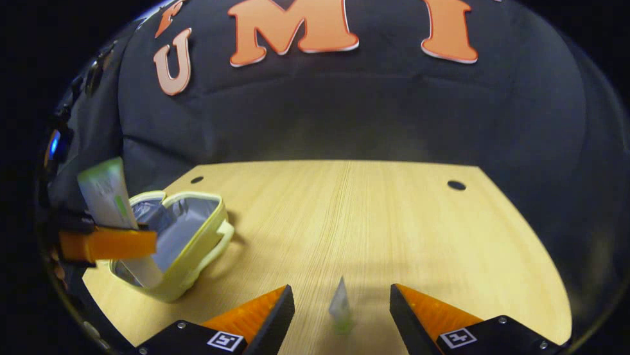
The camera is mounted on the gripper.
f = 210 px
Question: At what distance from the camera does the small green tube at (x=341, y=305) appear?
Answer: ~0.228 m.

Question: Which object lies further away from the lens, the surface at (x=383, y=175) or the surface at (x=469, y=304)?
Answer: The surface at (x=383, y=175).

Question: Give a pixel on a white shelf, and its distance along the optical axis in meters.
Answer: I don't see a white shelf.

